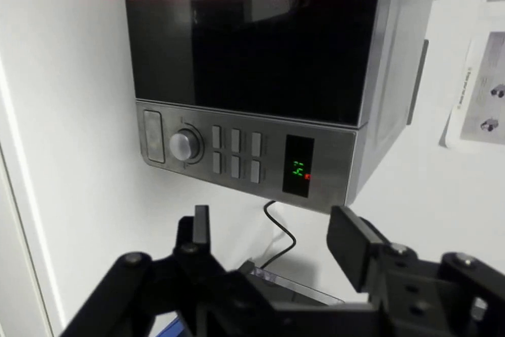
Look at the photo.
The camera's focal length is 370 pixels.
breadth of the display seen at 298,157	2 cm
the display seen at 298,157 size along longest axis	5 cm
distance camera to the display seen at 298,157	30 cm
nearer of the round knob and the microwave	The microwave
